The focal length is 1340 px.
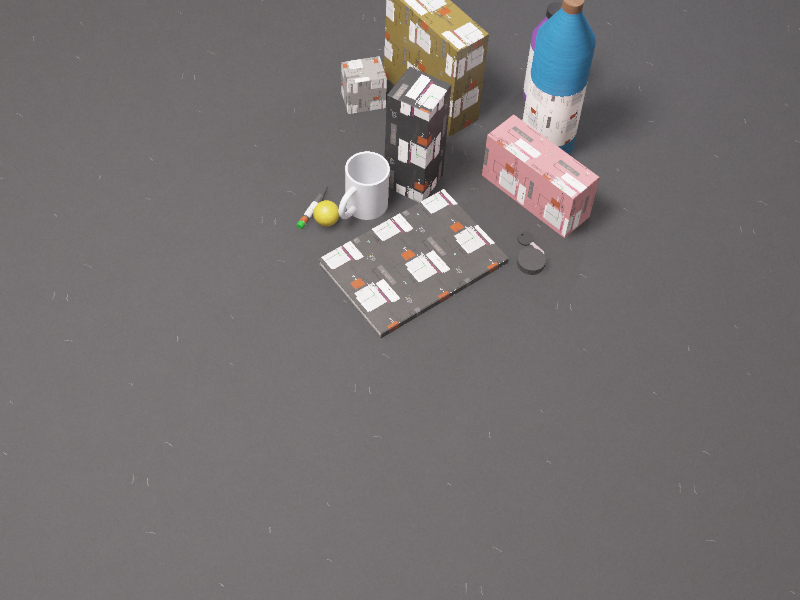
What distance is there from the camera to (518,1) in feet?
7.74

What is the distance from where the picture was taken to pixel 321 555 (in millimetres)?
1758

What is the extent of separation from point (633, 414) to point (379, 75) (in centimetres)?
68.3

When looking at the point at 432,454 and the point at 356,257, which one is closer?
the point at 432,454

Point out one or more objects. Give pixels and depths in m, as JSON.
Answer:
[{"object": "cap", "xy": [531, 261], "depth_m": 2.025}, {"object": "box", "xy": [539, 175], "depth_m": 2.014}]

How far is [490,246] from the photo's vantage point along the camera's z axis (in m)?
2.04

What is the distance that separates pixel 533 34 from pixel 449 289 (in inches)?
17.54

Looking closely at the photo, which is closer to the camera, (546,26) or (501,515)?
(501,515)

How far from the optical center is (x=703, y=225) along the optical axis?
82.31 inches

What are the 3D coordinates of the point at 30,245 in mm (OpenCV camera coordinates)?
(-557, -82, 2023)

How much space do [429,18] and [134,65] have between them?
52.5cm

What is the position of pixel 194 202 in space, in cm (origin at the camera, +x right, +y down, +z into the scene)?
(-31.9, -15.1, 208.0)

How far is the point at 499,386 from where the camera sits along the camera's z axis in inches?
75.32

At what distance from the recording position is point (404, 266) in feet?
6.59

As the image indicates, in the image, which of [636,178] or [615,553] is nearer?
[615,553]

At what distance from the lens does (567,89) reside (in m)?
2.01

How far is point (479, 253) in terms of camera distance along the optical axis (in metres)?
2.03

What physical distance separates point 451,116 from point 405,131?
0.17 m
